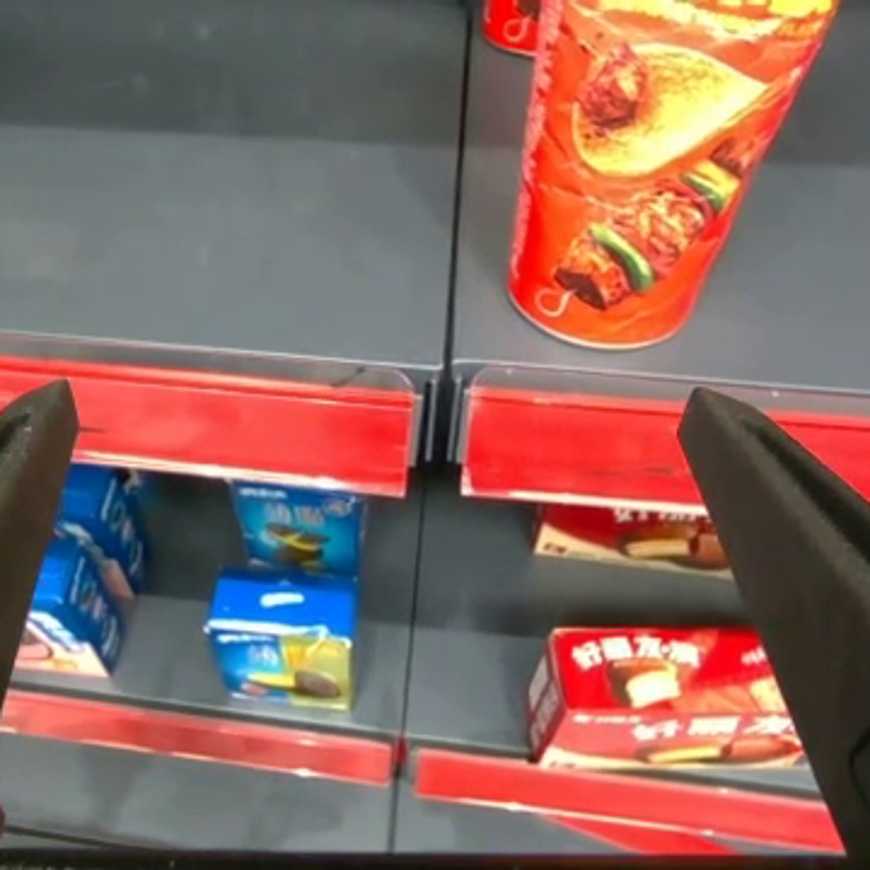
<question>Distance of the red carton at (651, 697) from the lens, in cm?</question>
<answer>48.6 centimeters.</answer>
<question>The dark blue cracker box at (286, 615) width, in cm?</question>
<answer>9.2 centimeters.</answer>
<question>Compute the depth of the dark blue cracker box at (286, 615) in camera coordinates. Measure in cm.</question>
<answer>49.7 centimeters.</answer>
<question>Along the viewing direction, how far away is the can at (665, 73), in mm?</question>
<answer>197 millimeters.</answer>
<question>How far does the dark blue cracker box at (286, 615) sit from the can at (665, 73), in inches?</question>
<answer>15.0 inches.</answer>
